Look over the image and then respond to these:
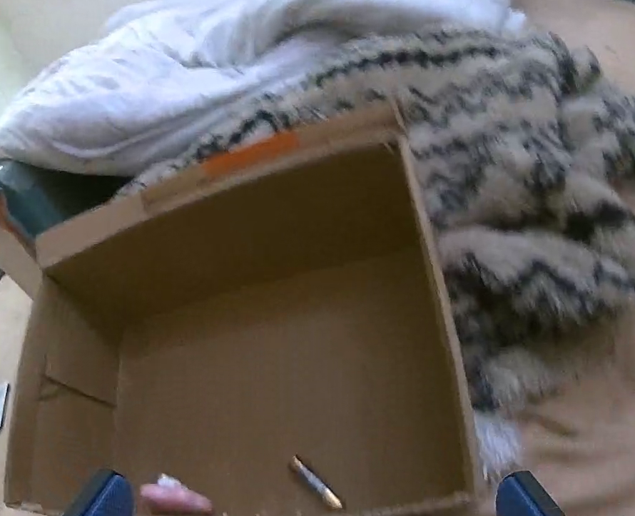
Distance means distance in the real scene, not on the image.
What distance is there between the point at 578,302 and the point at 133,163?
0.61m

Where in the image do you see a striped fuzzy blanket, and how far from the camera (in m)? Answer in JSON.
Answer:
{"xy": [536, 198], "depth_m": 0.268}

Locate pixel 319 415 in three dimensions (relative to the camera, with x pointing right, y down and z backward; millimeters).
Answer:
(1, 100, -268)

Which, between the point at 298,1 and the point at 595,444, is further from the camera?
the point at 298,1

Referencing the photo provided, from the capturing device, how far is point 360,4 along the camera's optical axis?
2.037 feet

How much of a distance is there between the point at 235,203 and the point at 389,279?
4.63 inches

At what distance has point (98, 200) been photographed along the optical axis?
2.367 ft

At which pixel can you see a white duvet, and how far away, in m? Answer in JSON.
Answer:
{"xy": [250, 41], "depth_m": 0.704}

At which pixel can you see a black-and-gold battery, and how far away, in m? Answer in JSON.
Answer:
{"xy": [316, 482], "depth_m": 0.237}

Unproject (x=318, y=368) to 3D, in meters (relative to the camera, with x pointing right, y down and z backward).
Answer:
(0.001, 0.073, -0.287)

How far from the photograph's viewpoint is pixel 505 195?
11.01 inches

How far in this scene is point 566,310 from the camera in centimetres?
21.5

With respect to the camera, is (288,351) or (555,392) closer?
(555,392)

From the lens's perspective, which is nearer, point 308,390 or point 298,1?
point 308,390

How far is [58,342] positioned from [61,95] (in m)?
0.45

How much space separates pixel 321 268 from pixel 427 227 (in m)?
0.14

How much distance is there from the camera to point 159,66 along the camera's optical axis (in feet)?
2.69

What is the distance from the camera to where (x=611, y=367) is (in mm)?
227

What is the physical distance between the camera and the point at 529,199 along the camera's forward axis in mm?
271

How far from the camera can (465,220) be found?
295 mm
